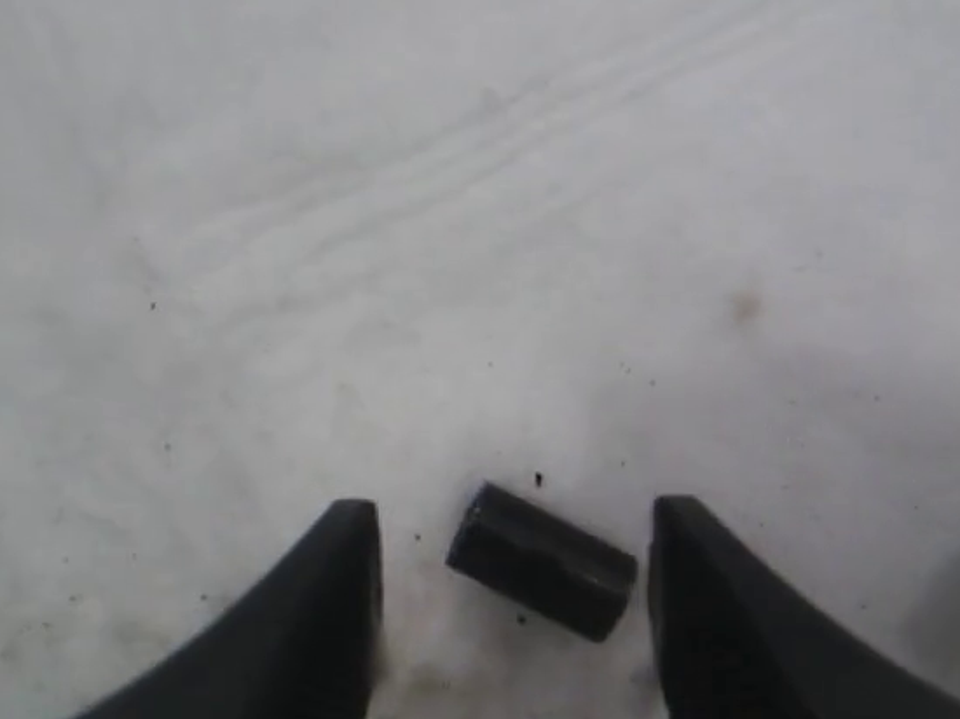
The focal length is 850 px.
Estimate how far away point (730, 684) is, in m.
0.086
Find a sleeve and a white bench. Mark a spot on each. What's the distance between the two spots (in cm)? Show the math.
Sleeve: at (541, 562), depth ≈ 16.5 cm
White bench: at (480, 149), depth ≈ 17.6 cm
Difference across the image ≈ 8.3 cm
Depth difference = 17.6 - 16.5 = 1.1 cm
Distance = √(difference across the image² + depth difference²) = √(8.3² + 1.1²) = 8.4 cm
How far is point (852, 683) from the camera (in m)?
0.073
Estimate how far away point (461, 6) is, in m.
0.176
